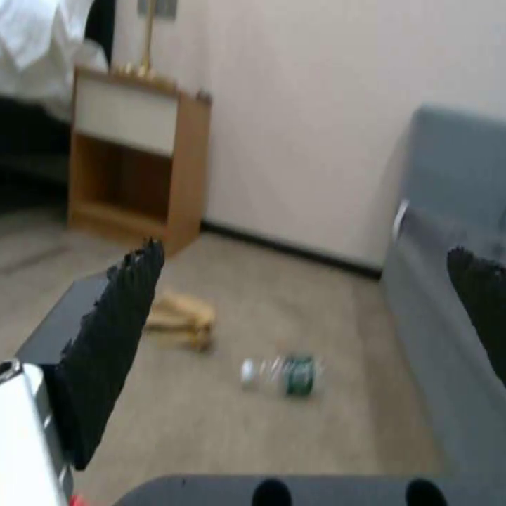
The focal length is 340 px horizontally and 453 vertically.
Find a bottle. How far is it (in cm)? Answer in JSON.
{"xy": [283, 372], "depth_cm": 72.6}
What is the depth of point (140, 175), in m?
1.46
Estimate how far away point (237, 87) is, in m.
1.48
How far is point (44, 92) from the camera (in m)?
1.05
